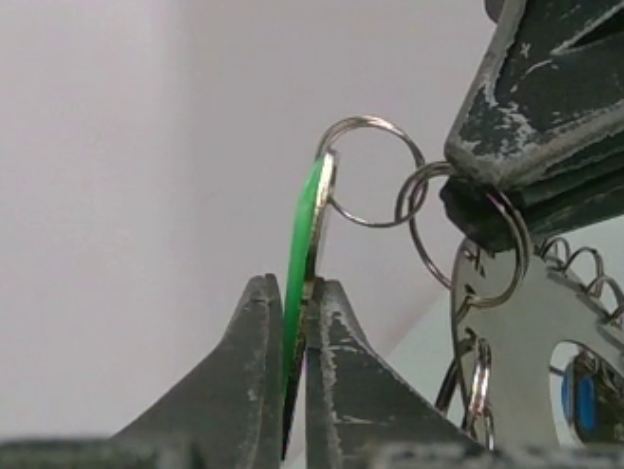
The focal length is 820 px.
- Order the flat green key tag at column 313, row 221 and the spot at pixel column 429, row 137 by distance to the camera: which is closest?
= flat green key tag at column 313, row 221
- What is the true 3D distance from the spot at pixel column 429, row 137 to the flat green key tag at column 313, row 221? Report lengths in centimetres. Leave out the unit.
= 65.9
- Compute the depth of the spot at pixel column 112, row 8 in camera coordinates. Report lengths in centimetres. Leave out the unit.
= 65.4
- What is the distance between the camera and the spot at pixel column 141, row 179? Report lengths in centimetres. Leave out the unit.
= 67.6
- camera to the spot at pixel column 76, row 316 distance pls
Report lengths in centimetres. Leave out the unit.
= 66.5
- Estimate depth: the spot at pixel column 372, row 48. Report lengths in centimetres. Leave out the unit.
= 75.1
- distance from camera to the spot at pixel column 541, row 86? Report lengths in centimetres. Leave out the unit.
= 13.0
